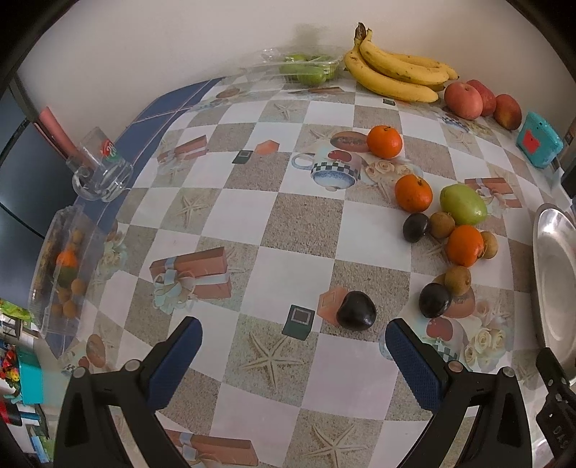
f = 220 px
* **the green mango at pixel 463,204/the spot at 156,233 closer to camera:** the green mango at pixel 463,204
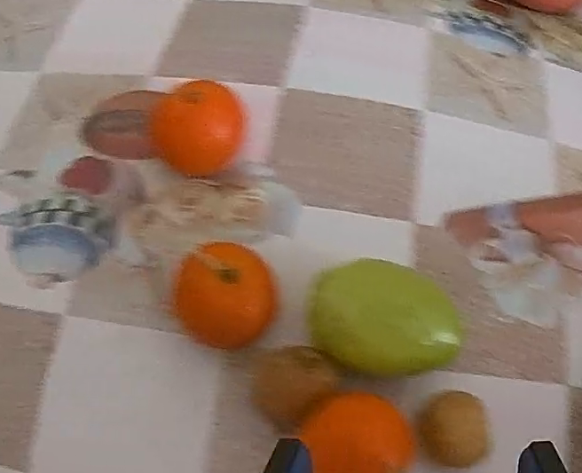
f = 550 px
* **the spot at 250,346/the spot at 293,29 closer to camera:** the spot at 250,346
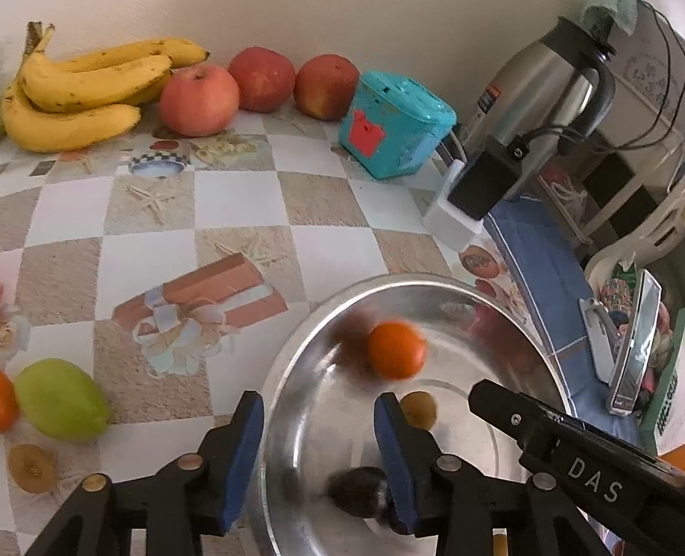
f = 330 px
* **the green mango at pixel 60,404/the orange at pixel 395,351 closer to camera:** the green mango
